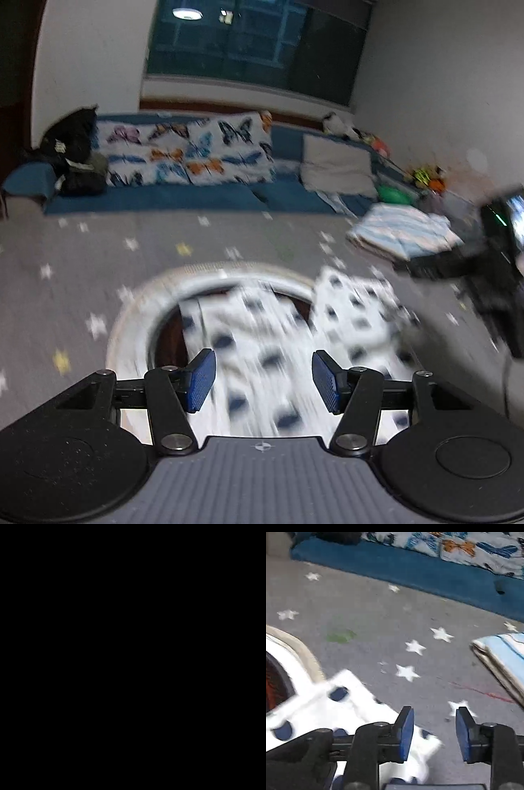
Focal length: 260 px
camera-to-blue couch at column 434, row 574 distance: 127.4 centimeters
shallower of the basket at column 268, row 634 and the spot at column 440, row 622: The basket at column 268, row 634
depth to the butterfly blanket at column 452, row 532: 149.1 centimeters
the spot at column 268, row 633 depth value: 29.5 centimeters
